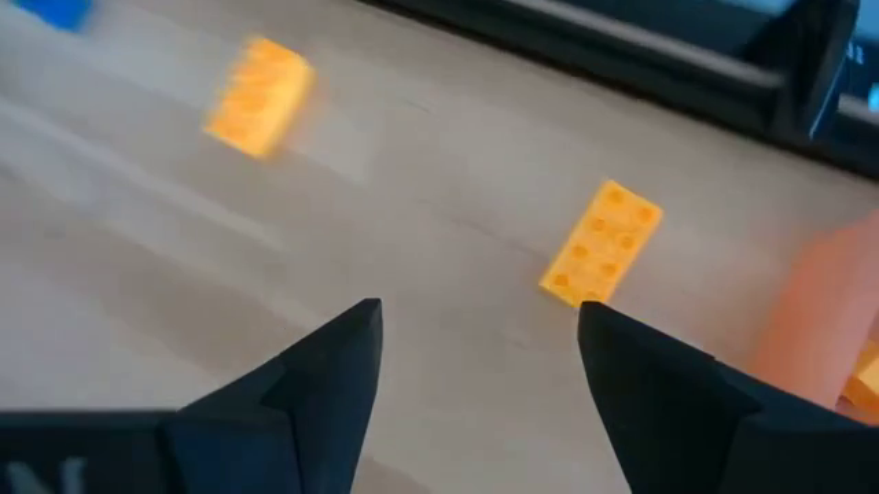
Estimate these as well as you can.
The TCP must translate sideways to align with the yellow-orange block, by seventy-four millimetres to the right.
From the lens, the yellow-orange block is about two hundred twenty-six millimetres away.
